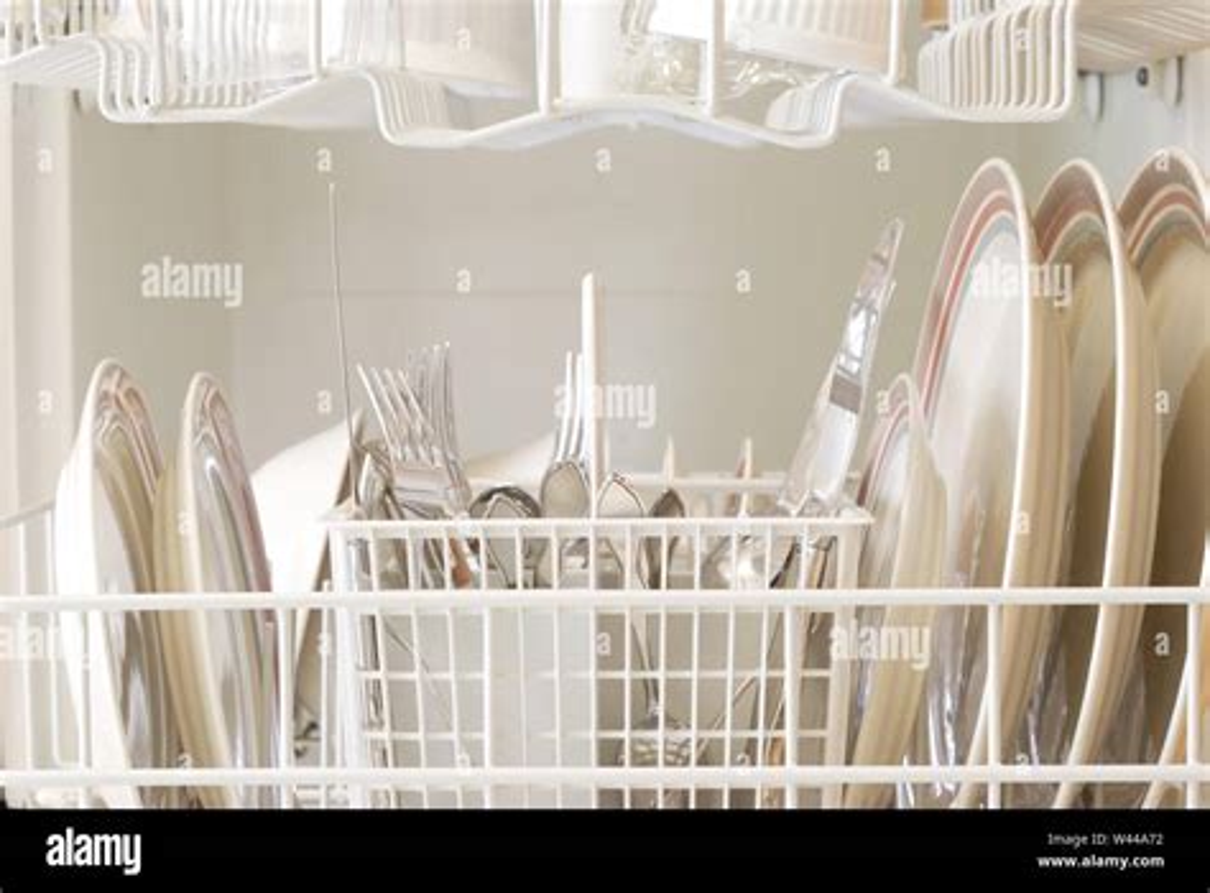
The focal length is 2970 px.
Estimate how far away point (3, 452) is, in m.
1.338
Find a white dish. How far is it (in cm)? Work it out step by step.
Pixel: (1101, 447)
Opposite edges: (1070, 804), (1091, 167)
Size in the image = √((1091 − 1070)² + (804 − 167)²) = 637 px
Physical size ≈ 26.0 cm
Depth = focal length × physical size / size in the image = 2970 × 26.0 / 637 = 121.2 cm
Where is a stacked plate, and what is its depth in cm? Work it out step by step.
Pixel: (162, 554)
Opposite edges: (111, 361), (177, 799)
Size in the image = √((177 − 111)² + (799 − 361)²) = 443 px
Physical size ≈ 17.8 cm
Depth = focal length × physical size / size in the image = 2970 × 17.8 / 443 = 119.3 cm
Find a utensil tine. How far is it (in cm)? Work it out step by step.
Pixel: (578, 409)
Opposite edges: (578, 353), (578, 457)
Size in the image = 457 − 353 = 104 px
Physical size ≈ 4.2 cm
Depth = focal length × physical size / size in the image = 2970 × 4.2 / 104 = 119.9 cm
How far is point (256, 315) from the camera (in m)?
1.312
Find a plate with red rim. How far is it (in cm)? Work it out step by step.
Pixel: (991, 457)
Opposite edges: (971, 804), (1001, 162)
Size in the image = √((1001 − 971)² + (804 − 162)²) = 643 px
Physical size ≈ 26.6 cm
Depth = focal length × physical size / size in the image = 2970 × 26.6 / 643 = 122.9 cm
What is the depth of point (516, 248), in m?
1.317
